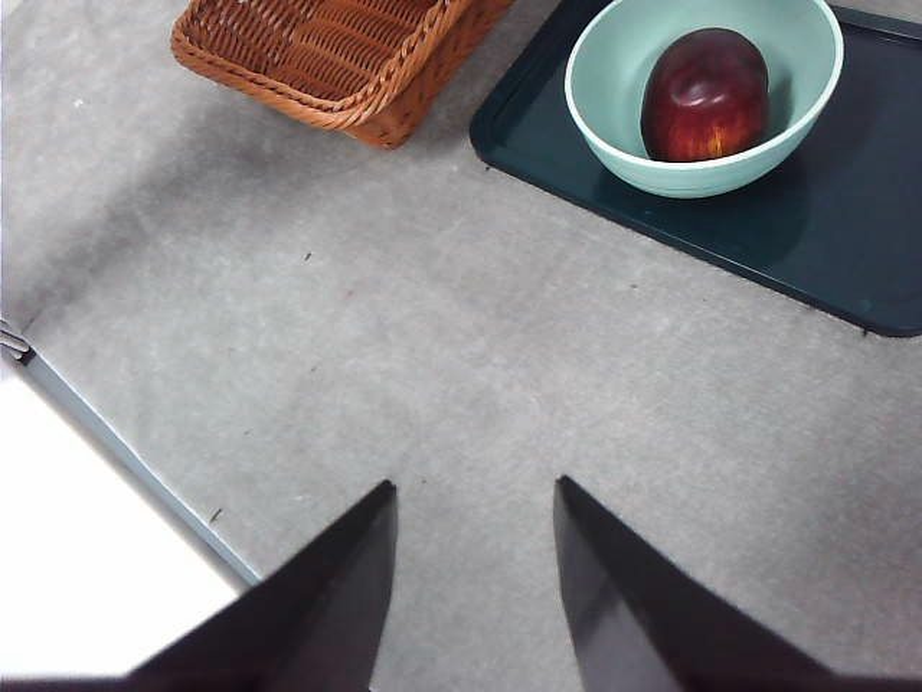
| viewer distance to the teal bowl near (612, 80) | 34.5 cm |
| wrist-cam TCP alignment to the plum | right 10.4 cm; up 6.9 cm |
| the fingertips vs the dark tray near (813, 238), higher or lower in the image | lower |
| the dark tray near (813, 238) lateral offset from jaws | right 15.9 cm |
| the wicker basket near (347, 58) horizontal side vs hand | left |
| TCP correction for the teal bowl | right 7.4 cm; up 7.8 cm |
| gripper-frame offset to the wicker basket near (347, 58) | left 8.5 cm; up 9.3 cm; forward 38.4 cm |
